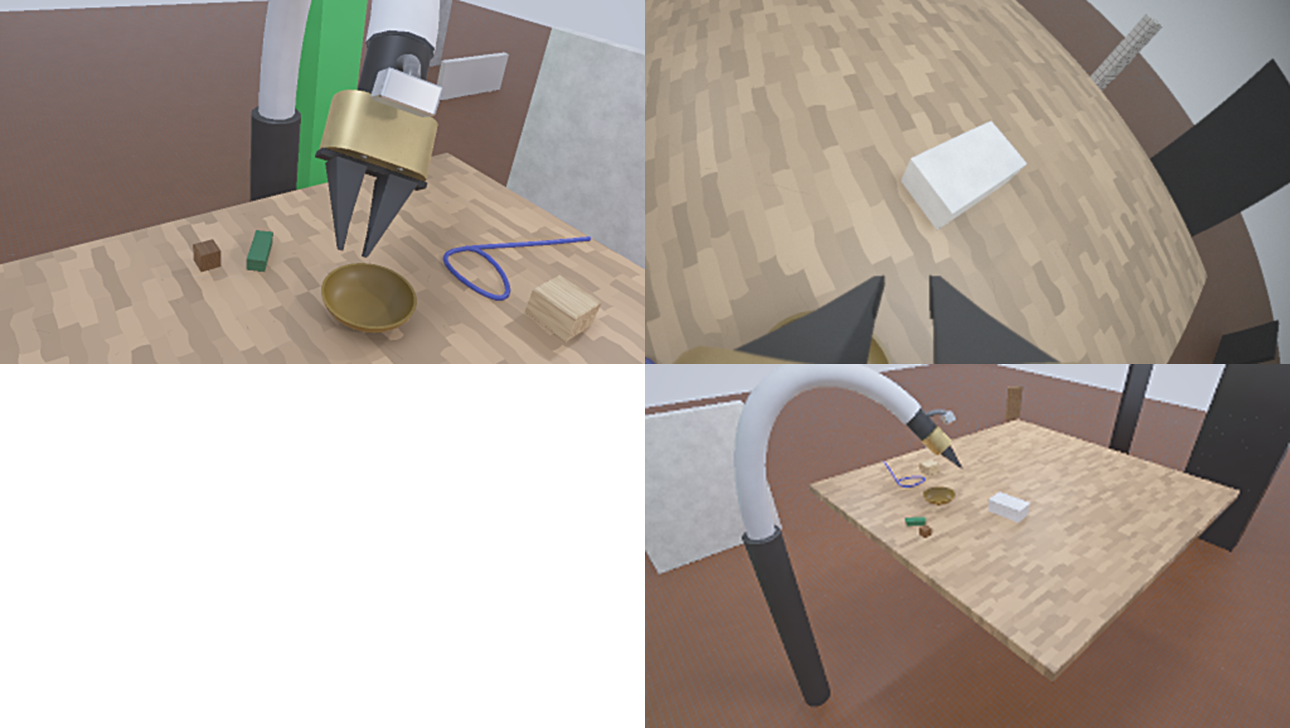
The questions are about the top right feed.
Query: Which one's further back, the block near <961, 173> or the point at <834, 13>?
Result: the point at <834, 13>
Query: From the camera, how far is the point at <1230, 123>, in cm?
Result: 124.4 centimeters
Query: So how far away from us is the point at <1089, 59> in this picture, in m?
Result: 2.401 meters
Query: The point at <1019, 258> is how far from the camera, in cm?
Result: 28.5 centimeters
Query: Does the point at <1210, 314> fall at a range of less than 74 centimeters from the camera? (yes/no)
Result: no
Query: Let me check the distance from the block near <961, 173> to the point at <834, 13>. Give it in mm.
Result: 318 millimeters
